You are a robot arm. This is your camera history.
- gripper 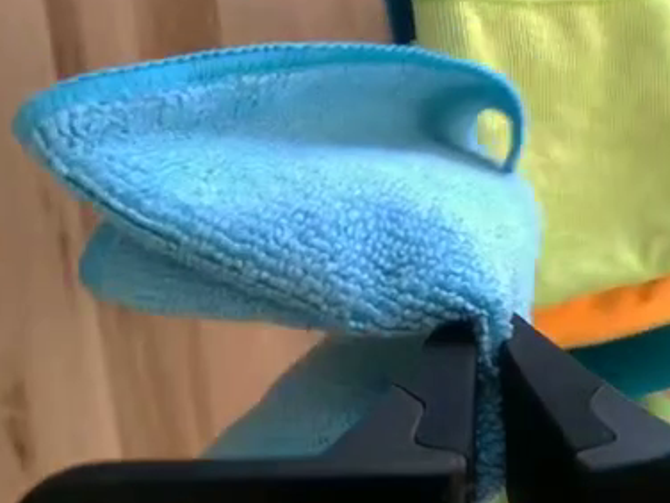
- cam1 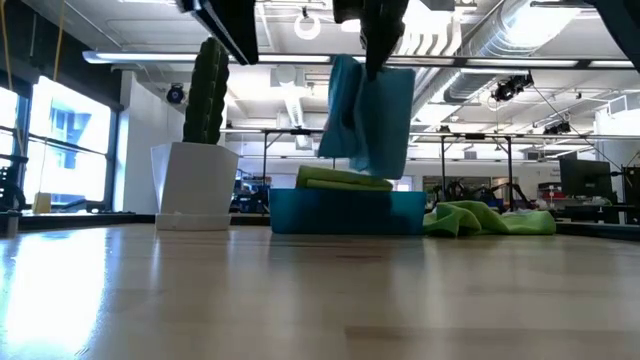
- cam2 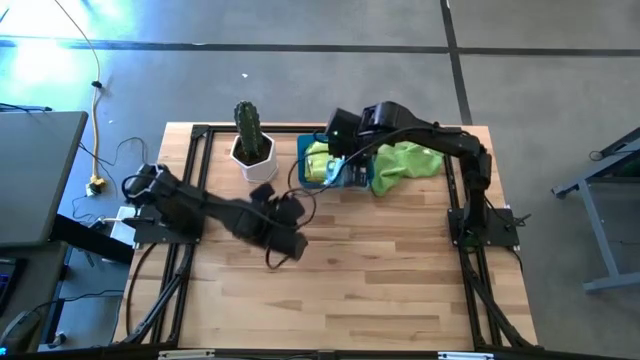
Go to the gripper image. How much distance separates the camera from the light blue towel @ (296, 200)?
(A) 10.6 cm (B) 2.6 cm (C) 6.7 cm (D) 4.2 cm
A
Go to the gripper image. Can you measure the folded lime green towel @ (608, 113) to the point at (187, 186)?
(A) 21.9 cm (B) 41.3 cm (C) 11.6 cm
A
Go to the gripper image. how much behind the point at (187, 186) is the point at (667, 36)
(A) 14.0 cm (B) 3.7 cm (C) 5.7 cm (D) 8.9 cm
A
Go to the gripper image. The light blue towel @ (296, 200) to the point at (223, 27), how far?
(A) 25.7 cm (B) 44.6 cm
A
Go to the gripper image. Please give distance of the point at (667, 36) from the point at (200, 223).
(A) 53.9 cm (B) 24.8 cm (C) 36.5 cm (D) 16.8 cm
B
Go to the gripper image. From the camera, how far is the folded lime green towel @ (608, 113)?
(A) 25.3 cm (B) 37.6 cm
A
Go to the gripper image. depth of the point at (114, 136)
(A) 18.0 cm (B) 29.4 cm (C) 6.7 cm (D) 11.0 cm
D
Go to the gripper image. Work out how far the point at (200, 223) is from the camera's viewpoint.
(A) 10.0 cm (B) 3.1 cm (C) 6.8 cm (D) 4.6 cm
A
